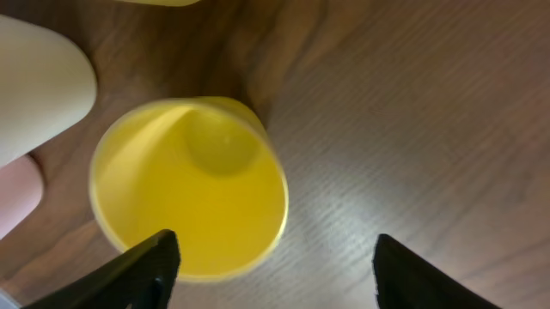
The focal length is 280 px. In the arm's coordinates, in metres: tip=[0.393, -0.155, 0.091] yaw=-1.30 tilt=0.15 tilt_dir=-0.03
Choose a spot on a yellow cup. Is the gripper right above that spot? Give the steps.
Yellow cup: at (187, 178)
Going straight down, the gripper lands at: (269, 220)
Gap right in the image ≈ -0.052 m
Gap up in the image ≈ -0.006 m, after correcting for the viewing angle (in raw pixels, the point is above the landing spot)
Image right, in the arm's axes = (cos(yaw), sin(yaw)) = (cos(-1.30), sin(-1.30)) = (0.267, -0.964)
Image up, in the arm's axes = (-sin(yaw), cos(yaw)) = (0.964, 0.267)
Move = gap right × image right + gap up × image up = -0.052 × (0.267, -0.964) + (-0.006) × (0.964, 0.267) = (-0.020, 0.049) m
Target = tip + move = (0.393, -0.155) + (-0.020, 0.049) = (0.373, -0.106) m
Distance to move = √((-0.020)² + 0.049²) = 0.053 m
Lined up (within 0.02 m)? 0.053 ≥ 0.02, so no
